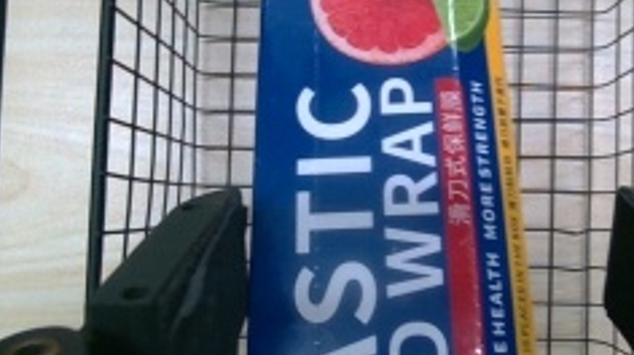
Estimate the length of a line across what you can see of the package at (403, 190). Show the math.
True size ≈ 4.7 cm
Opposite edges: (253, 190), (517, 190)
Apparent size = 517 - 253 = 264 px
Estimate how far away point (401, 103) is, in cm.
10.9
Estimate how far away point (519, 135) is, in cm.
20.6
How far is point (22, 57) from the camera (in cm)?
19.8
